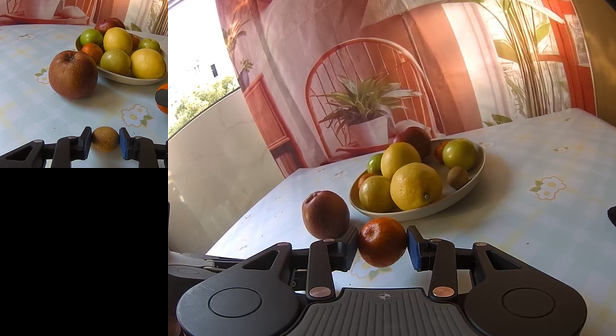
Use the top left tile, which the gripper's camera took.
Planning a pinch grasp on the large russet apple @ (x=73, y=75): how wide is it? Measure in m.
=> 0.063 meters
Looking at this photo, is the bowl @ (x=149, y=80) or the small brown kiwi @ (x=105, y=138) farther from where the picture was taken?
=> the bowl
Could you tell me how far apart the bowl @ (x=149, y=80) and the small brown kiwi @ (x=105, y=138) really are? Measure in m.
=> 0.129 meters
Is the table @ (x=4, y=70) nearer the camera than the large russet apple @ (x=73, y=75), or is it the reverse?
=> the large russet apple
